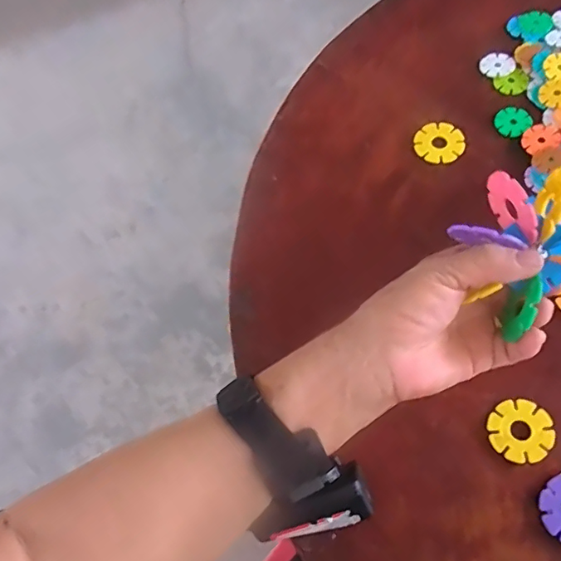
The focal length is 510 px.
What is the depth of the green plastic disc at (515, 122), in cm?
45.5
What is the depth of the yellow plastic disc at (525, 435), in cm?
34.9
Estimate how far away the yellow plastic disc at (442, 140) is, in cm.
44.9
